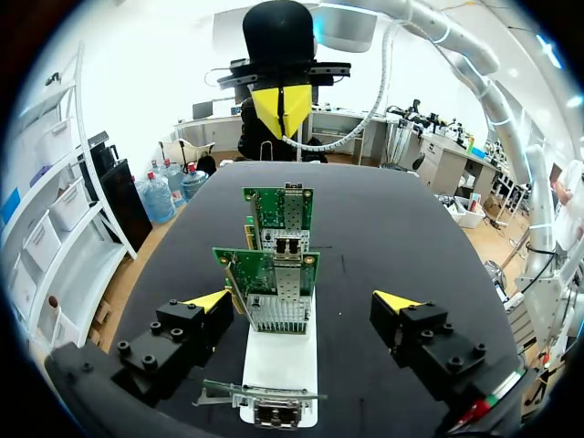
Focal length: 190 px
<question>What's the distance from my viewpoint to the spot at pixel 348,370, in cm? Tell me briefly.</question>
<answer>I'd say 16.6 cm.</answer>
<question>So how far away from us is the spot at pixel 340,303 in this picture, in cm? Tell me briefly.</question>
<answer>Somewhere near 23.8 cm.</answer>
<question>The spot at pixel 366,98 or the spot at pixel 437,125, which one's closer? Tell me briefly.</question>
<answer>The spot at pixel 437,125 is nearer the lens.</answer>
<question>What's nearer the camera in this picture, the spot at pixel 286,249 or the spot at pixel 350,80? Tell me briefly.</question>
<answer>The spot at pixel 286,249 is in front.</answer>
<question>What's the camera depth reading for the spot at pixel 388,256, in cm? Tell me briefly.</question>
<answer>It's about 30.5 cm away.</answer>
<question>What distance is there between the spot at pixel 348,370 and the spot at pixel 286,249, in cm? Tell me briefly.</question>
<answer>Just about 17.4 cm.</answer>
